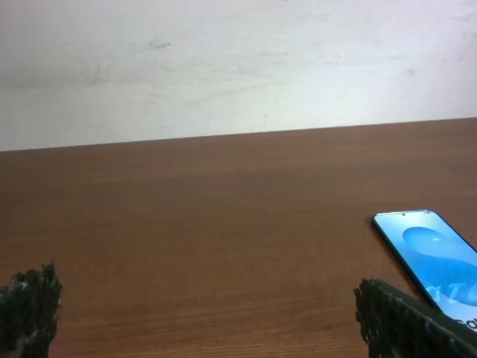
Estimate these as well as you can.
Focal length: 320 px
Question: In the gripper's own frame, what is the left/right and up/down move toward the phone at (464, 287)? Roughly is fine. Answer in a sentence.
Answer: It's 22 cm to the right and 14 cm down in the gripper's frame.

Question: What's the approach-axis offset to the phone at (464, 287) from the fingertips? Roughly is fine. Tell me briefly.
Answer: Around 14 cm forward.

